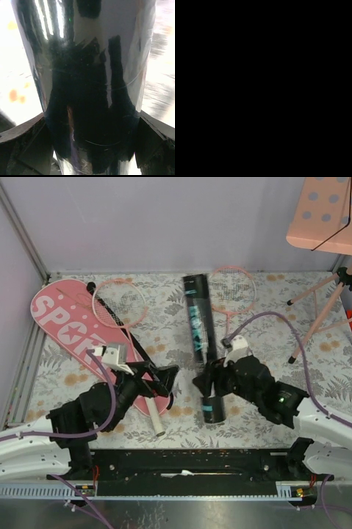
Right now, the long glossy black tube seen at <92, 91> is 85 millimetres from the gripper tips.
